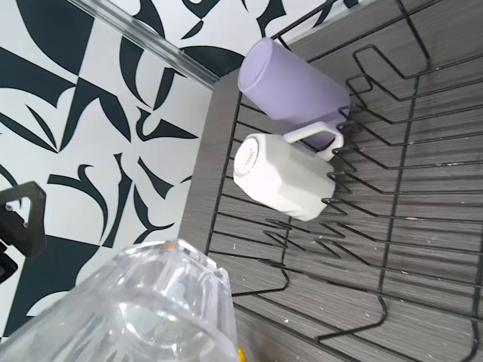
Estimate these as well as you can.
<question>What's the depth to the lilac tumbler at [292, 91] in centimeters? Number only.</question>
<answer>32.5</answer>
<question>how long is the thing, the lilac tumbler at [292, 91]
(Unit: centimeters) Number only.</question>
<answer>12.7</answer>
